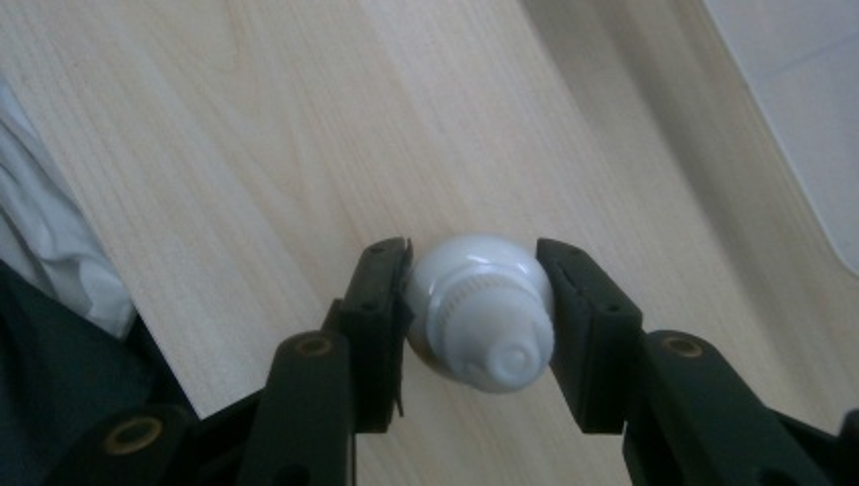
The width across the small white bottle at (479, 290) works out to 2.5 centimeters.
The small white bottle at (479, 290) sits 7.6 centimeters from the camera.
